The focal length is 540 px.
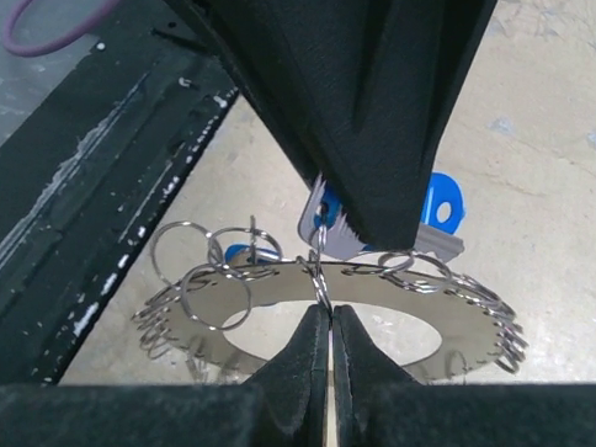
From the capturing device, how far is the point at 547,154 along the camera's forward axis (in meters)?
0.35

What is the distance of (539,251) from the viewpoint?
314 mm

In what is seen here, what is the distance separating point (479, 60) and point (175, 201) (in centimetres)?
25.4

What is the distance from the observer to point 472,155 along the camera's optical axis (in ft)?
1.16

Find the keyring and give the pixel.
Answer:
(379, 288)

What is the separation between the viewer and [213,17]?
0.11 meters

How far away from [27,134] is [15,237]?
0.246ft

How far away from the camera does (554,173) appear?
34.6cm

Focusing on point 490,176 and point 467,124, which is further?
point 467,124

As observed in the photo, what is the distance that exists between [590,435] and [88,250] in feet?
1.02

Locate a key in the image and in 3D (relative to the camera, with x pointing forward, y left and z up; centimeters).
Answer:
(441, 203), at (14.5, -4.0, 0.5)

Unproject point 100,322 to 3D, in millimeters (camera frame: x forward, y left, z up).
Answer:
(292, 104, -52)

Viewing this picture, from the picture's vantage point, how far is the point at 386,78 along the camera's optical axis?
0.388ft

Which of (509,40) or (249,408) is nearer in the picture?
(249,408)

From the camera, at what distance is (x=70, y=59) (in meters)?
0.39

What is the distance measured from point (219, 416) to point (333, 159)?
0.291 feet

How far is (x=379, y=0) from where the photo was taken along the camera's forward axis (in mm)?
109

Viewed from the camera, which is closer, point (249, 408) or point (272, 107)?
point (249, 408)

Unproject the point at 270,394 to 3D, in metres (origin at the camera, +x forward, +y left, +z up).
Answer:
(0.082, 0.004, -0.026)
